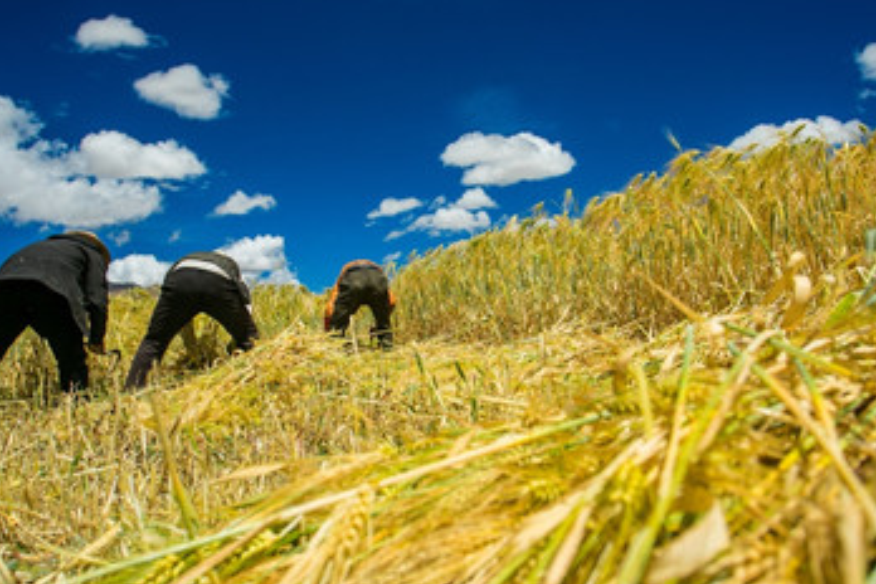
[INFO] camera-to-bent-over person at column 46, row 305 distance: 12.9 ft
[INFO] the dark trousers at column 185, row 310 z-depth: 14.3 ft
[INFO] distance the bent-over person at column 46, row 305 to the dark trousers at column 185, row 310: 2.5 ft
